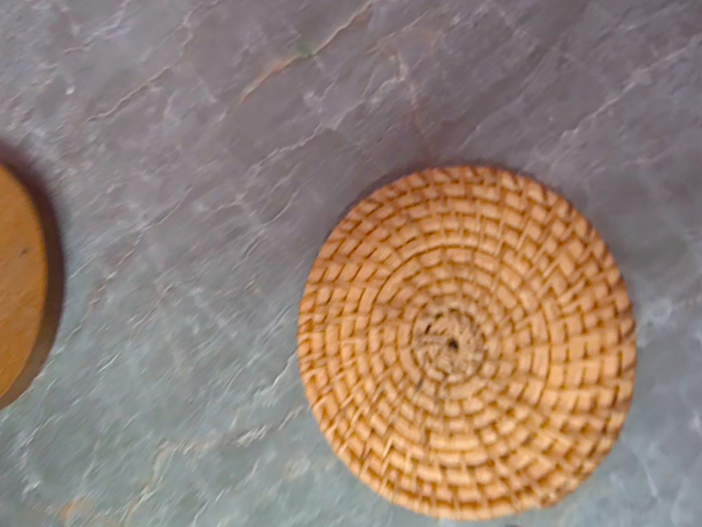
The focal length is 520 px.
> The wicker coaster at (468,326) less wide than 20 centimeters? Return a boolean.
true
> Estimate how far from the lens the wicker coaster at (468,326) is. [cm]
~17.0 centimeters
